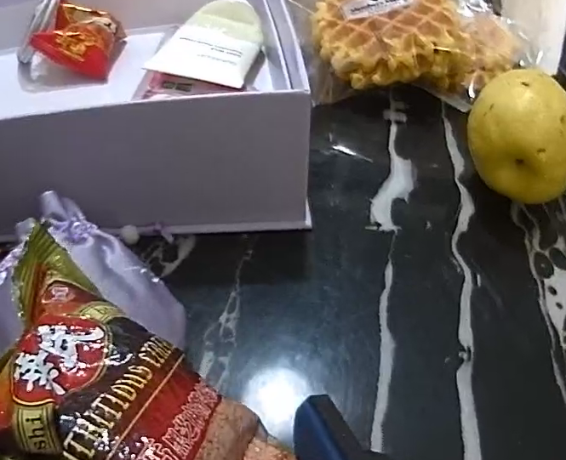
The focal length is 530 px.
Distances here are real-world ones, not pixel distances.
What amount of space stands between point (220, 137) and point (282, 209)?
39 mm

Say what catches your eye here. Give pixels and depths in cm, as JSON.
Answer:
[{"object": "snack packet", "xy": [133, 445], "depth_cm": 8.1}]

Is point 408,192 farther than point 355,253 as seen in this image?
Yes

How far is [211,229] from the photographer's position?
0.652 ft

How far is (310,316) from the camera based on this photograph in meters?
0.17

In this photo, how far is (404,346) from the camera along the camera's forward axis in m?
0.17

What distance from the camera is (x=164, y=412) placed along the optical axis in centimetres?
8.9

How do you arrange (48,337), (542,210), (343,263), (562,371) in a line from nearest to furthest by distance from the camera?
1. (48,337)
2. (562,371)
3. (343,263)
4. (542,210)

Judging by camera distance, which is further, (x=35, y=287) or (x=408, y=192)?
(x=408, y=192)

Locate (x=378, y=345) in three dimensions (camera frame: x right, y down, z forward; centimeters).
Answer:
(3.2, 3.6, 16.5)

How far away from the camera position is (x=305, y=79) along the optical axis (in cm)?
17.3

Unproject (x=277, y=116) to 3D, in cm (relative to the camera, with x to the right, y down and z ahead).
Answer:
(-0.1, -3.7, 17.1)

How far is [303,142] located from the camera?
0.585 feet

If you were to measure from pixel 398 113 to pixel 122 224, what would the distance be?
156mm

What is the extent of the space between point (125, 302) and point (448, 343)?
10.4cm

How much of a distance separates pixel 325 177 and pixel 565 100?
0.365ft

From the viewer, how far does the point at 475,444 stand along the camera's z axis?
14.0 cm

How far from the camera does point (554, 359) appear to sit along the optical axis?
162 mm
